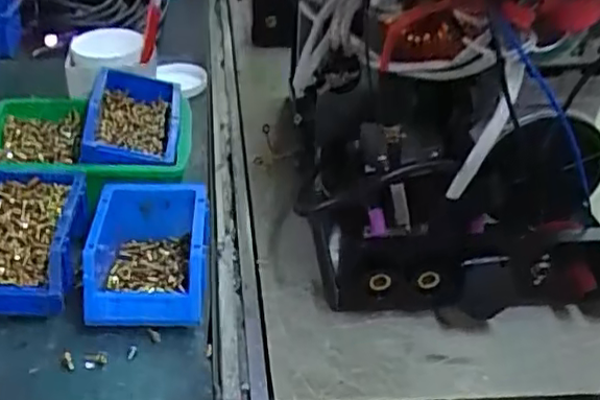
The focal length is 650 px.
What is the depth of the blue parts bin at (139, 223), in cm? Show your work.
Endpoints: (144, 183), (144, 327)
Physical size ~ 14.1 cm
Size in pixels = 327 - 183 = 144 px
Depth = focal length * physical size / size in pixels = 650 * 14.1 / 144 = 63.6 cm
